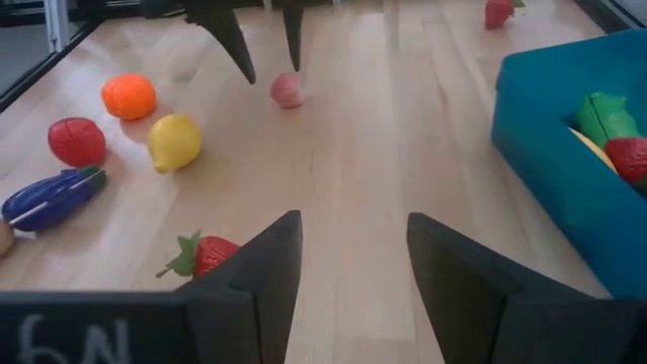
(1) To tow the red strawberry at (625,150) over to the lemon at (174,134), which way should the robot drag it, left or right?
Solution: left
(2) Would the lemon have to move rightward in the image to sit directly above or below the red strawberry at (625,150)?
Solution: yes
